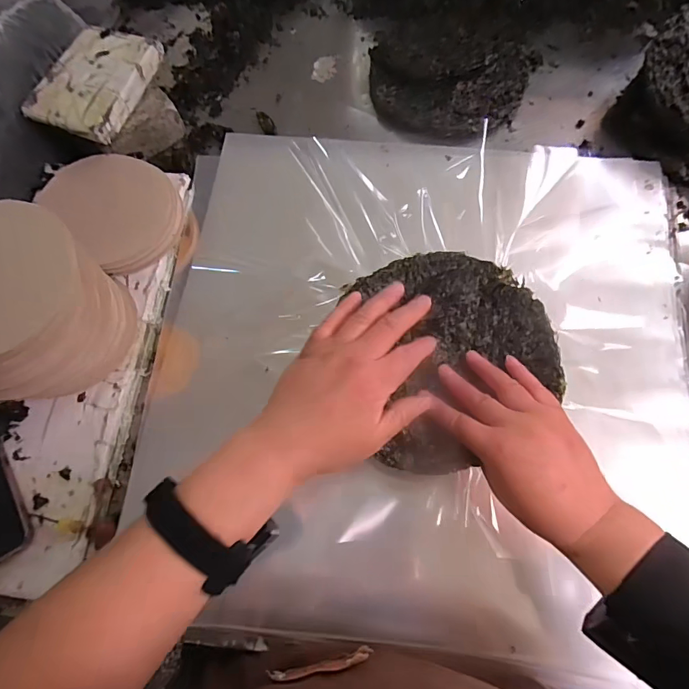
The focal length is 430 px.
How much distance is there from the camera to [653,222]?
1.602 ft

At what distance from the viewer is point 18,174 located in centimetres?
50.3

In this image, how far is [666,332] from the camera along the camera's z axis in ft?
1.458

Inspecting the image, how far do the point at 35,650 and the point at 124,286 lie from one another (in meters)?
0.343

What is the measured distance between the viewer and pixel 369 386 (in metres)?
0.295

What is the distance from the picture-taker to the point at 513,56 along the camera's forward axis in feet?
1.850

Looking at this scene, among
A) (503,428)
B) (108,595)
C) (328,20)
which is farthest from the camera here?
(328,20)

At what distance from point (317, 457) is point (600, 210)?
44.4 cm

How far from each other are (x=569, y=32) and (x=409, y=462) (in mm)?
623

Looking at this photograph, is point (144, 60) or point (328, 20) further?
point (328, 20)

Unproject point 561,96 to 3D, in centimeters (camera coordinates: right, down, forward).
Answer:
(27.9, -31.8, 55.6)

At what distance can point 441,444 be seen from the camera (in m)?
0.346

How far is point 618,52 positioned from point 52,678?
83.4 cm

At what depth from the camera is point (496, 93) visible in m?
0.549

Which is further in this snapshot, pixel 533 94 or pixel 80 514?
pixel 533 94

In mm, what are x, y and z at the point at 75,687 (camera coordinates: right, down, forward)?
(-131, 167, 211)

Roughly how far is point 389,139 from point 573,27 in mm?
314

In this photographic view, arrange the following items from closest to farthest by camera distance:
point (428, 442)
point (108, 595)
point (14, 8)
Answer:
1. point (108, 595)
2. point (428, 442)
3. point (14, 8)

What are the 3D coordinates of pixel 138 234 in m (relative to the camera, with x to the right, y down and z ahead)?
(-0.231, -0.124, 0.488)

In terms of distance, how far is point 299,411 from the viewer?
291 mm

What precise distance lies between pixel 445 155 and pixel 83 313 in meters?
0.385

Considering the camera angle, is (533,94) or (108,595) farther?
(533,94)

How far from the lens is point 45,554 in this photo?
0.402m
